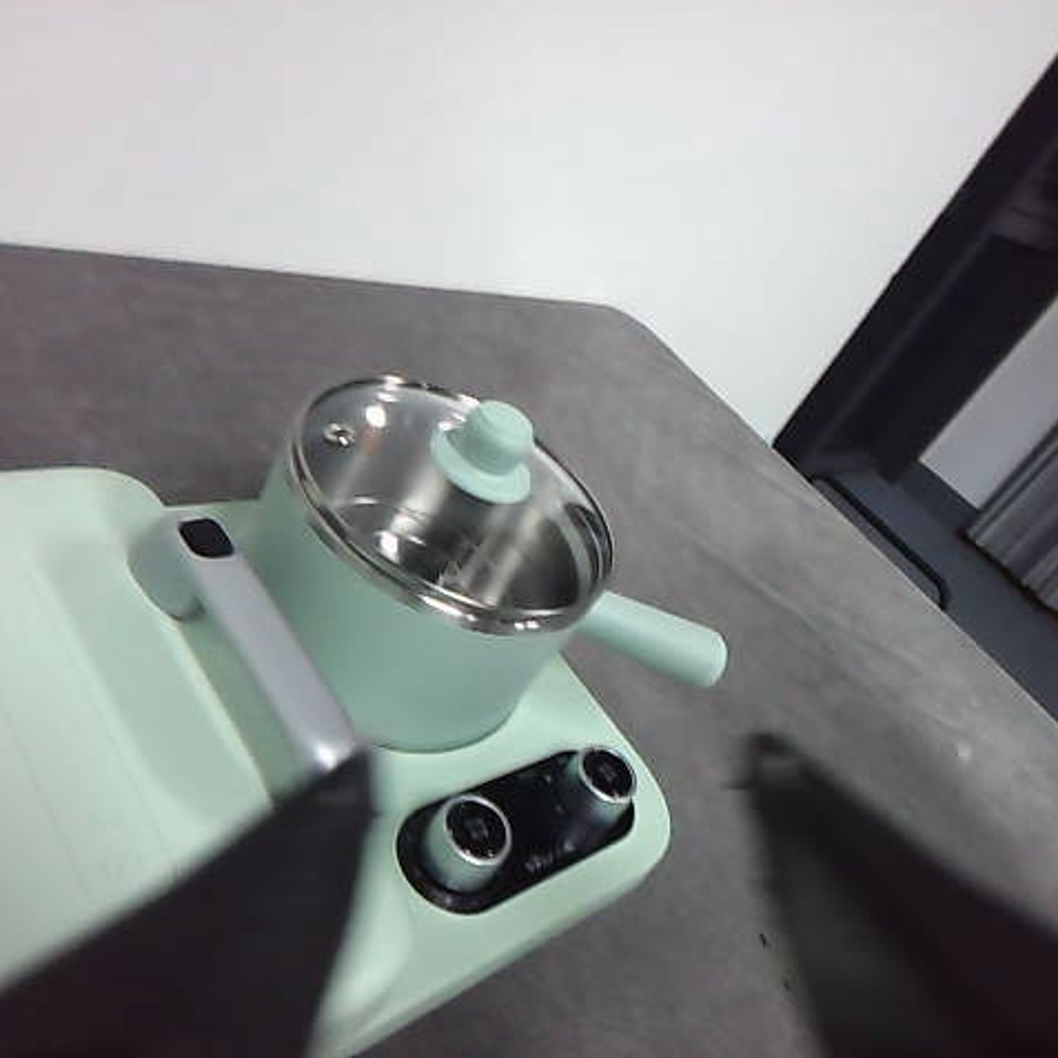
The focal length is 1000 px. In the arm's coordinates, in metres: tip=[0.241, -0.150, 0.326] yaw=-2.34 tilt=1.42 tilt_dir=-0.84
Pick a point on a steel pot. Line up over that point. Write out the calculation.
Steel pot: pixel (429, 548)
Going straight down, the gripper lands: below the image
Error right in the image ≈ 0.002 m
Error up in the image ≈ 0.264 m
Image right, in the arm's axes = (cos(yaw), sin(yaw)) = (cos(-2.34), sin(-2.34)) = (-0.696, -0.718)
Image up, in the arm's axes = (-sin(yaw), cos(yaw)) = (0.718, -0.696)
Move = error right × image right + error up × image up = 0.002 × (-0.696, -0.718) + 0.264 × (0.718, -0.696) = (0.188, -0.185) m
Target = tip + move = (0.241, -0.150) + (0.188, -0.185) = (0.429, -0.335) m
Distance to move = √(0.188² + (-0.185)²) = 0.264 m
Lined up before the move (within 0.02 m)? 0.264 ≥ 0.02, so no
